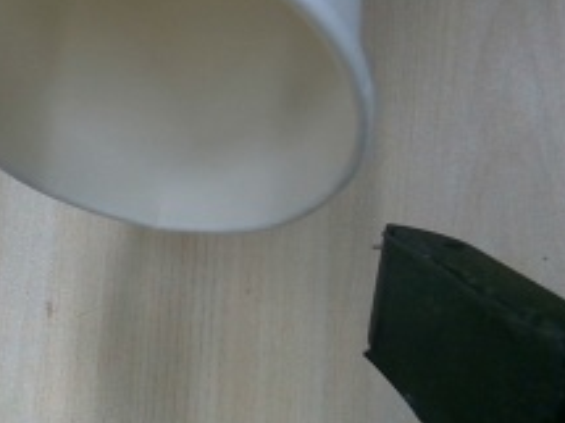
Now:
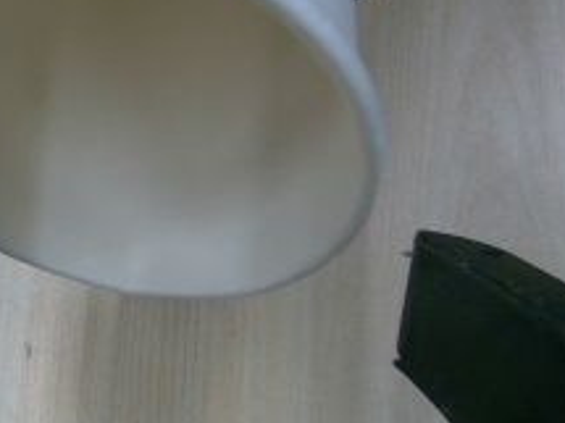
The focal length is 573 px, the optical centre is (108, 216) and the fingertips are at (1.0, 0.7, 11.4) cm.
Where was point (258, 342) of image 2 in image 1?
[274, 300]
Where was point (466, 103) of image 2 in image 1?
[483, 64]
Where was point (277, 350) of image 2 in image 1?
[292, 307]
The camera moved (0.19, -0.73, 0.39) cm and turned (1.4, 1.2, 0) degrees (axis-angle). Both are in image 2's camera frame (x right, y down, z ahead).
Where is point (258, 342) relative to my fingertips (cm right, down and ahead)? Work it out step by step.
Match in image 1: (274, 300)
Lens distortion: small
Without the rotation = (274, 300) rotated by (-1.4, -1.2, 0) degrees = (262, 314)
Shift in y = 314 - 342 = -28 px
Pixels from centre = 314 - 216 = 98 px
Depth = (focal length · move down - pixels from centre · move ahead) / shift = (573 · (-0.73) - 98 · 0.39) / (-28) = (-418.29 - 38.22) / (-28) = -456.51 / (-28) = 16.3 cm
Right of the camera = (x - centre x) · depth / focal length = (258 - 108) · 16.3 / 573 = 4.3 cm
Down from the camera = (y - centre y) · depth / focal length = (342 - 216) · 16.3 / 573 = 3.6 cm
From the fingertips = (right, down, depth) - fingertips = (4.3, 3.6, 16.3) - (1.0, 0.7, 11.4) = (3.3, 2.9, 4.9) cm
Would closing now pinch that exact spot? no
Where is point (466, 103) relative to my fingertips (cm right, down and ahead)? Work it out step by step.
Match in image 1: (483, 64)
Lens distortion: small
Without the rotation = (483, 64) rotated by (-1.4, -1.2, 0) degrees = (464, 81)
Shift in y = 81 - 103 = -22 px
Pixels from centre = 81 - 216 = -135 px
Depth = (focal length · move down - pixels from centre · move ahead) / shift = (573 · (-0.73) - (-135) · 0.39) / (-22) = (-418.29 - (-52.65)) / (-22) = -365.64 / (-22) = 16.6 cm
Right of the camera = (x - centre x) · depth / focal length = (466 - 108) · 16.6 / 573 = 10.4 cm
Down from the camera = (y - centre y) · depth / focal length = (103 - 216) · 16.6 / 573 = -3.3 cm
From the fingertips = (right, down, depth) - fingertips = (10.4, -3.3, 16.6) - (1.0, 0.7, 11.4) = (9.4, -4.0, 5.2) cm
Would closing now pinch that exact spot? no
